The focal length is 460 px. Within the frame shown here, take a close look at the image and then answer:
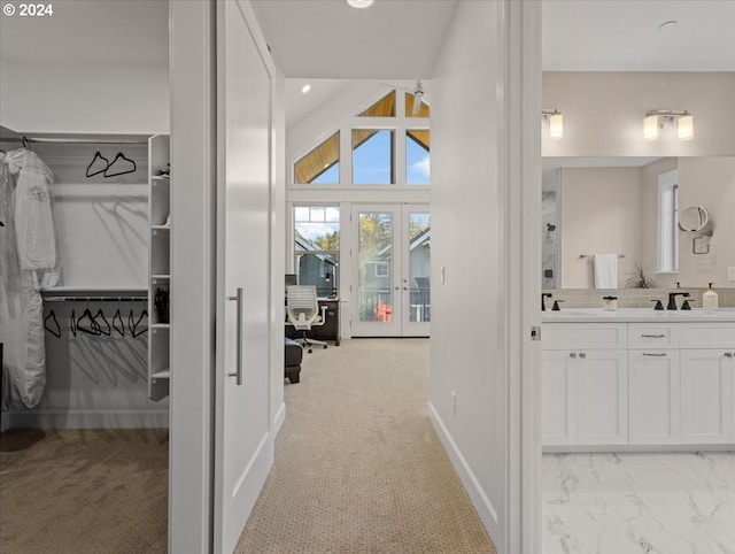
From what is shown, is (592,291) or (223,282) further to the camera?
(592,291)

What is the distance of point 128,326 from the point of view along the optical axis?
3.18 meters

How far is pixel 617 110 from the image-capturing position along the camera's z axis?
332 centimetres

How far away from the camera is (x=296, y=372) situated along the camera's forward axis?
4535 mm

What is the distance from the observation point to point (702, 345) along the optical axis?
107 inches

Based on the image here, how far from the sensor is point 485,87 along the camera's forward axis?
1.97 meters

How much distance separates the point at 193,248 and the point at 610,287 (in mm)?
2925

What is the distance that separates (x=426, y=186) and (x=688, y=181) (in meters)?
4.58

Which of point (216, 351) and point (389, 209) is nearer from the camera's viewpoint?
point (216, 351)

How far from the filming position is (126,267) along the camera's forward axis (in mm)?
3166

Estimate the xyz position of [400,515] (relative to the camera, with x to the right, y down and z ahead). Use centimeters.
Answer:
(14, 105, 203)

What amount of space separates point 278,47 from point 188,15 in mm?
1561

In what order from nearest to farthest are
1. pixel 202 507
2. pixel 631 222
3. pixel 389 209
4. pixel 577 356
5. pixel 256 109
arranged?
1. pixel 202 507
2. pixel 256 109
3. pixel 577 356
4. pixel 631 222
5. pixel 389 209

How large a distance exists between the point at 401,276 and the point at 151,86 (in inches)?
200

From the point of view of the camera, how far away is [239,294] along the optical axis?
67.3 inches

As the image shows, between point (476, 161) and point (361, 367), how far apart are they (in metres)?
3.59

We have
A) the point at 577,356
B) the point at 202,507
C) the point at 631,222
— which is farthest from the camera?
the point at 631,222

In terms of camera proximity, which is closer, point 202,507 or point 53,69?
point 202,507

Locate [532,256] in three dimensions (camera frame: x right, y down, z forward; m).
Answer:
(0.60, -0.07, 1.68)

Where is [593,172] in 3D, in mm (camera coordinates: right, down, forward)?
(1639, -755, 3332)

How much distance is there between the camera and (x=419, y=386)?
4375 millimetres

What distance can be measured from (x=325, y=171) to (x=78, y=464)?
6000 millimetres

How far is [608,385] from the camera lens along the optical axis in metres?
2.69
